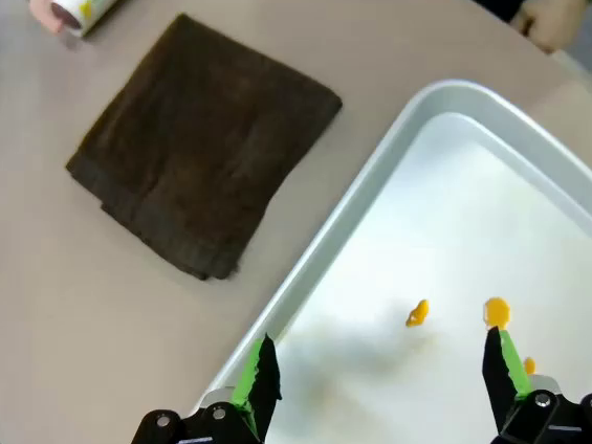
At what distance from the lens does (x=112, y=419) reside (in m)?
0.230

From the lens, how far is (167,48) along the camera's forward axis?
0.268 meters

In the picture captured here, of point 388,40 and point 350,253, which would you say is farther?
point 388,40

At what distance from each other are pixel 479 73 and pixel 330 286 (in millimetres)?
206

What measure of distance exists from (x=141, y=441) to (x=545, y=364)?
10.54 inches

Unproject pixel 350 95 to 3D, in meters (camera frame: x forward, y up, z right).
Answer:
(0.267, 0.092, 0.039)

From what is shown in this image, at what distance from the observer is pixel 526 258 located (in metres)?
0.239

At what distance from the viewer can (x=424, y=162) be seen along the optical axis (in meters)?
0.254

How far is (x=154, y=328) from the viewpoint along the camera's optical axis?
9.51 inches

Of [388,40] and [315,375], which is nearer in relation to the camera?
[315,375]

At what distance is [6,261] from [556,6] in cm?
61.5

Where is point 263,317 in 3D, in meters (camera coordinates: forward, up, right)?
(0.216, -0.055, -0.019)

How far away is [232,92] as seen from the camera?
0.858 feet

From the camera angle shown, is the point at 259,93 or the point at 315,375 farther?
the point at 259,93

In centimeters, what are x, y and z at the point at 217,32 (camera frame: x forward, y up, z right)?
(27.4, 15.0, -6.3)

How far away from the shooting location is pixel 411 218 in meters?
0.248

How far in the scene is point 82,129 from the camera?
10.75 inches

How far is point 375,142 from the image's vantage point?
0.259 meters

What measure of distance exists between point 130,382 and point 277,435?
10.8 centimetres

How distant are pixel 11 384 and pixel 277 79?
0.330 m

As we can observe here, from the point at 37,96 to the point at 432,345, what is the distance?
0.387 meters
